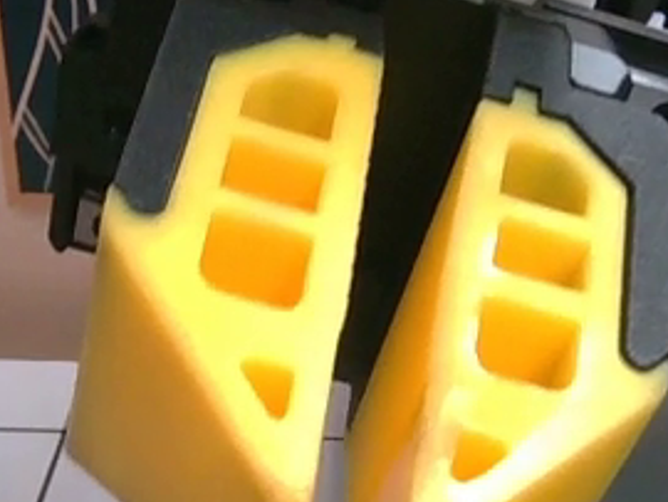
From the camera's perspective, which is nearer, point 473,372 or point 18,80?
point 473,372

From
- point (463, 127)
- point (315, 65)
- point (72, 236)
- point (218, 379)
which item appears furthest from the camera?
point (72, 236)

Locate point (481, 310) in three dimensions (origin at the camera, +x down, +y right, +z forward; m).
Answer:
(0.006, 0.015, 0.104)

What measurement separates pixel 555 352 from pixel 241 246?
36 millimetres

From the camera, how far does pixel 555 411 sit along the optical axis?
97mm

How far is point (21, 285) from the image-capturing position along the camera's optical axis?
78.2 centimetres

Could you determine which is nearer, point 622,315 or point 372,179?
point 622,315

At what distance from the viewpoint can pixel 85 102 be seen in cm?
15.3

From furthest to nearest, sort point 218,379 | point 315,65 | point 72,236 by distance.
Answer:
point 72,236 > point 315,65 > point 218,379

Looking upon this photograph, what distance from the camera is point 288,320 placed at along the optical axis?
9.5 centimetres

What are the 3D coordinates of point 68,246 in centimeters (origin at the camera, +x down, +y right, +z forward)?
(-0.1, -4.7, 17.2)

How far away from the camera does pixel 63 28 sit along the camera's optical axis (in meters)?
0.707

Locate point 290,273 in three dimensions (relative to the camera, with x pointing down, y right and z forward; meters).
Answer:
(0.002, -0.005, 0.103)

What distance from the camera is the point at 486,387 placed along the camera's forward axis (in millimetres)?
96

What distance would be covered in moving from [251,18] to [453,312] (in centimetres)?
4.8

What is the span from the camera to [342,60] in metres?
0.122

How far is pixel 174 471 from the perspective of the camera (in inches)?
3.69

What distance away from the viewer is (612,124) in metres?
0.127

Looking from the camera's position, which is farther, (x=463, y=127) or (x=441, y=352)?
(x=463, y=127)

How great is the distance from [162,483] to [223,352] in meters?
0.016

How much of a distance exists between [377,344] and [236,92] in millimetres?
61

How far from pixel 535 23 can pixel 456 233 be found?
0.042 metres
